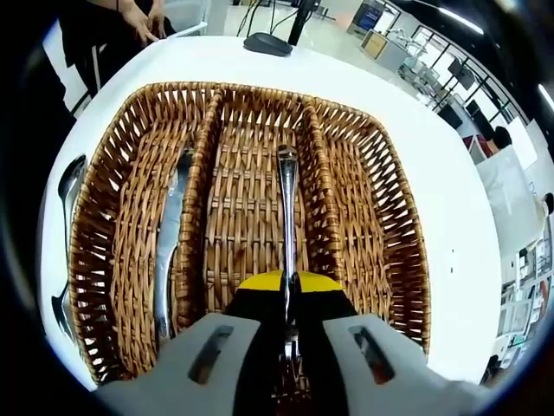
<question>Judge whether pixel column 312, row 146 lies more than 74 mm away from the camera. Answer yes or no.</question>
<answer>Yes</answer>
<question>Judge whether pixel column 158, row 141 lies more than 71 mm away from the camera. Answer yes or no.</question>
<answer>Yes</answer>
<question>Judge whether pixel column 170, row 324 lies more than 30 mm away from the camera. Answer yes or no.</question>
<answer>Yes</answer>
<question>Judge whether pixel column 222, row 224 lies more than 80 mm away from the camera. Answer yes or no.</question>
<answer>Yes</answer>
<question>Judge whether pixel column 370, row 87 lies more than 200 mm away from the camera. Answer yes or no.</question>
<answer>Yes</answer>
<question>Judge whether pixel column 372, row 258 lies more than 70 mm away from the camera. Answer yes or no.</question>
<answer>Yes</answer>
